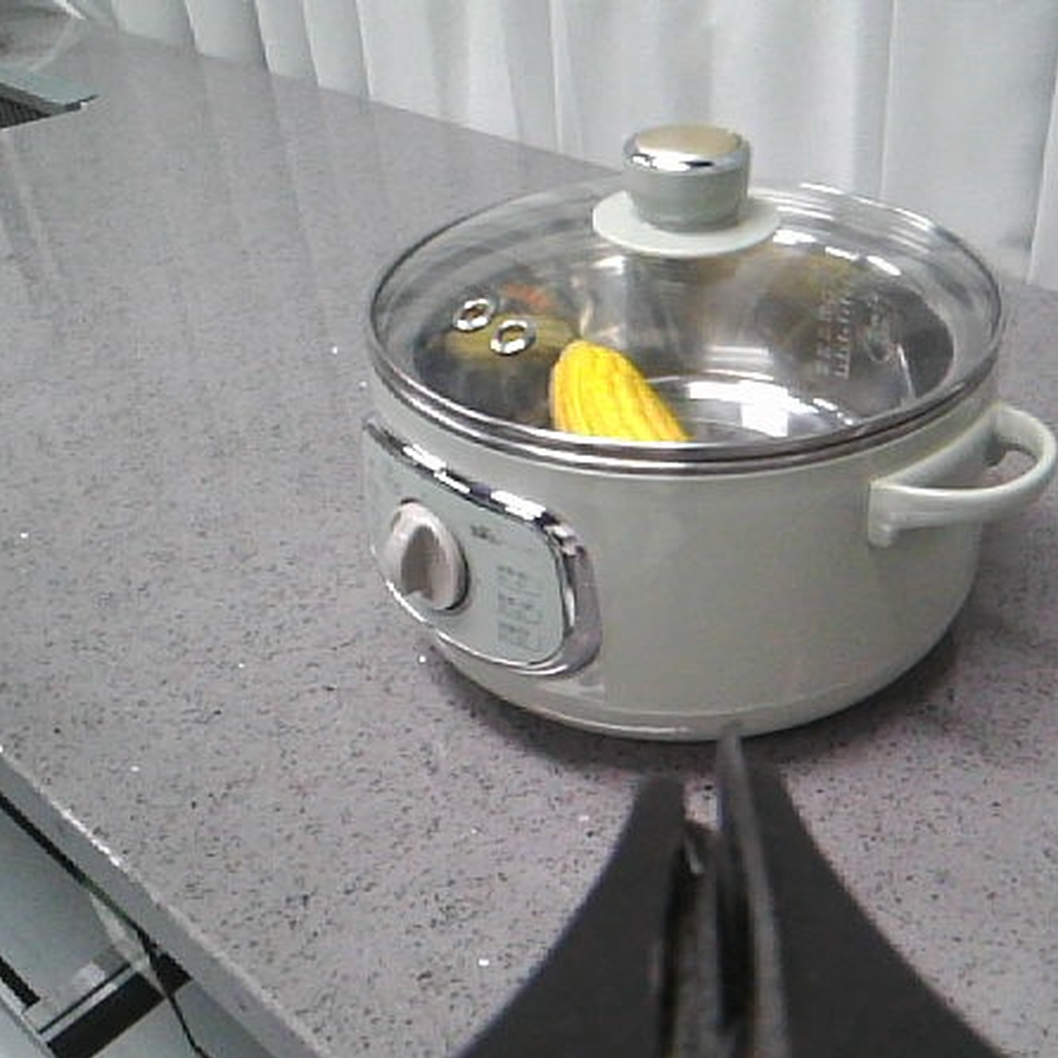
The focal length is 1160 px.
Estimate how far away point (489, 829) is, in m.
0.412
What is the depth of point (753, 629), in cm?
38.6
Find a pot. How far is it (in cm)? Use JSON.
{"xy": [748, 575], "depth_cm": 37.3}
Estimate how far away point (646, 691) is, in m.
0.399
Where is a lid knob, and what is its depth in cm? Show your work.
Location: (689, 167)
Endpoints: (625, 177), (748, 177)
Size in pixels = 748 - 625 = 123 px
Real size ≈ 4.4 cm
Distance = focal length · real size / size in pixels = 1160 · 4.4 / 123 = 41.5 cm
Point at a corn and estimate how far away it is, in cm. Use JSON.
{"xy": [598, 392], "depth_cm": 47.8}
